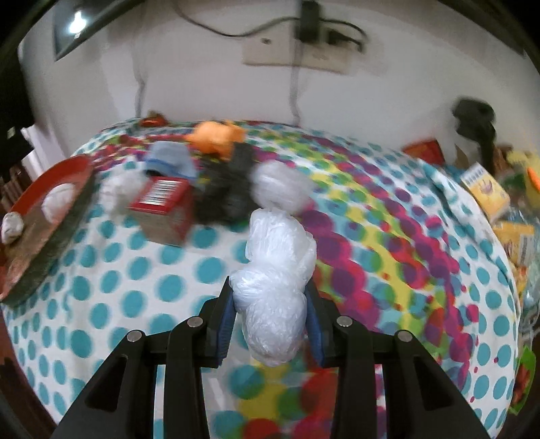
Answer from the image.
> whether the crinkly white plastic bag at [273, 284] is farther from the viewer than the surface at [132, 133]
nope
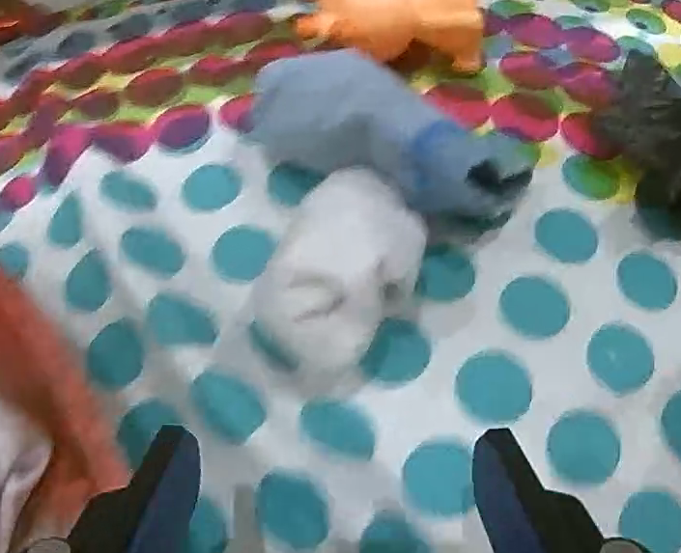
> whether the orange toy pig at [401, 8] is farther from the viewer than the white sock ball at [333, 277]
yep
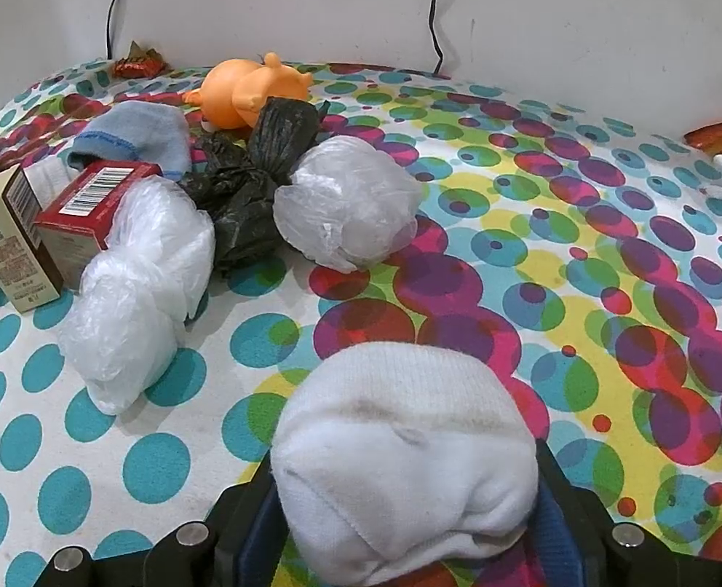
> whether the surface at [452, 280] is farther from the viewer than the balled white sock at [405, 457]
yep
